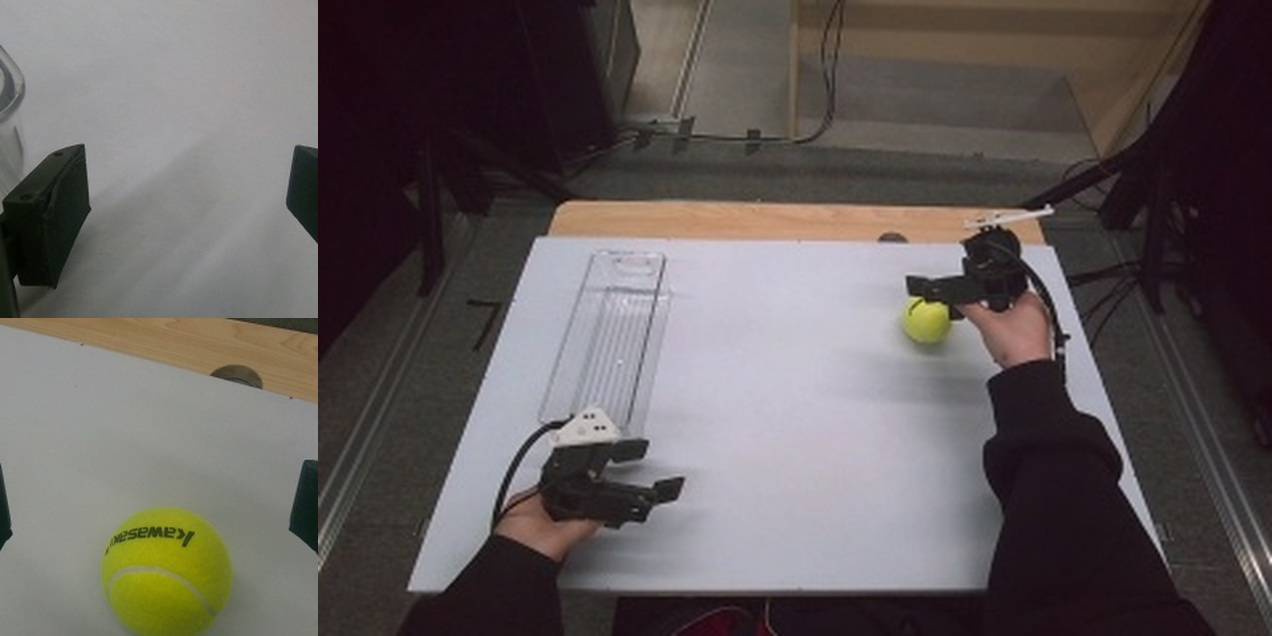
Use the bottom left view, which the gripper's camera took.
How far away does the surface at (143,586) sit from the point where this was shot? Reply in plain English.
The surface at (143,586) sits about 12.5cm away.

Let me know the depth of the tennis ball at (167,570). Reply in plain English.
Somewhere near 12.5cm.

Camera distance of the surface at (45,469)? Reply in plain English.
The camera is 22.5cm from the surface at (45,469).

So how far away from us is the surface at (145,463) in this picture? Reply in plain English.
That's 22.2cm.

